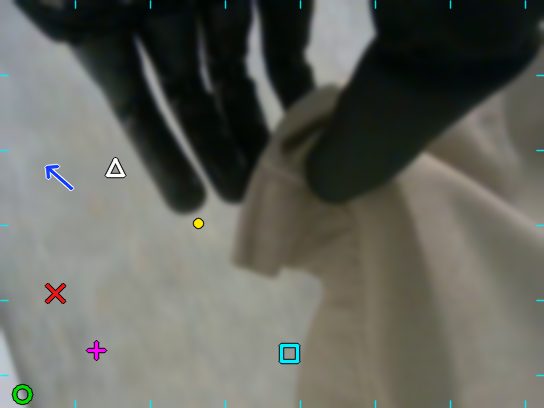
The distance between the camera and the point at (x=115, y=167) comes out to 0.688 meters.
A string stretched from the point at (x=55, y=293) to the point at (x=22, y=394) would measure 0.174 meters.
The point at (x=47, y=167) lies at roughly 0.666 meters from the camera.
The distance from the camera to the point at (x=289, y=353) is 0.680 meters.
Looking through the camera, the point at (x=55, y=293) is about 0.627 meters away.
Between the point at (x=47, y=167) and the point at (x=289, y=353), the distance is 0.618 meters.
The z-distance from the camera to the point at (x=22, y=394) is 0.582 meters.
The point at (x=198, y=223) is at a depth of 0.696 meters.
